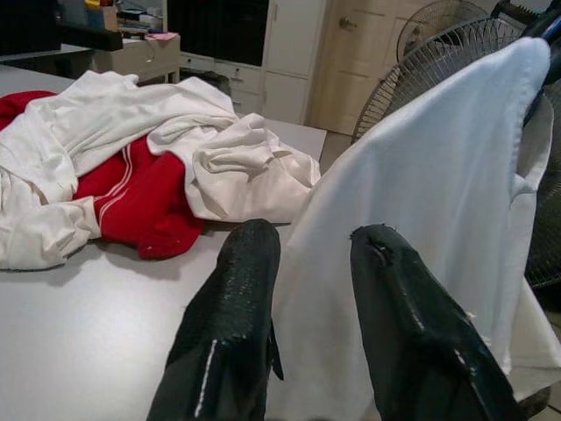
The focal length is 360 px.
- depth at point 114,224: 301 mm
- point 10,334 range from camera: 232 mm
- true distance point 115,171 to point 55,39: 793 mm
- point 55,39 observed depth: 905 mm
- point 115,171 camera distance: 374 mm
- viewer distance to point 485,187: 161 mm
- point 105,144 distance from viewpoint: 383 mm
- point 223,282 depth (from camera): 66 mm
